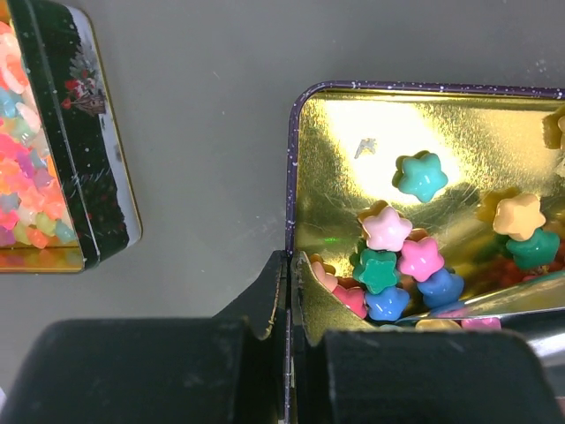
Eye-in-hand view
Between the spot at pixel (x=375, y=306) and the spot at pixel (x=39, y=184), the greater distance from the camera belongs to the spot at pixel (x=39, y=184).
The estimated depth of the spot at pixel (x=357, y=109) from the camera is 162 millimeters.
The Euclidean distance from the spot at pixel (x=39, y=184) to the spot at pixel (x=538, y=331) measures 345 millimeters.
